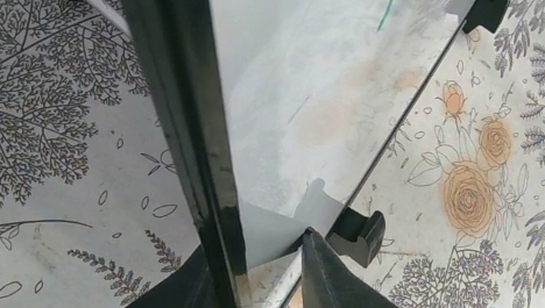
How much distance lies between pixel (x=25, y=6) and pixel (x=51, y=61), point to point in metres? 0.021
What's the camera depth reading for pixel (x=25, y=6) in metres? 0.182
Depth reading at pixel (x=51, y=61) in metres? 0.183
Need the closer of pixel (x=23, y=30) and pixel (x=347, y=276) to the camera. pixel (x=347, y=276)
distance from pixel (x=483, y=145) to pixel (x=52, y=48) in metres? 0.227
